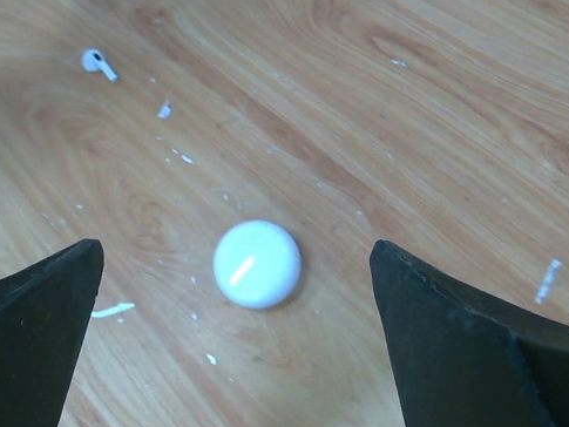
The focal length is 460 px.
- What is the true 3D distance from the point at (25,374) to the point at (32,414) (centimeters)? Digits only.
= 1.1
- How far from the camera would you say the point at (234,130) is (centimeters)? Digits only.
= 29.9
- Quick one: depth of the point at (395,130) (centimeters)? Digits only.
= 28.6
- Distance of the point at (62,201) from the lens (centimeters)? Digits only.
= 29.8
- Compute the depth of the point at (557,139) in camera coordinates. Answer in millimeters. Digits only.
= 273
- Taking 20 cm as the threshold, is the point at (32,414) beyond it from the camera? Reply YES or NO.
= NO
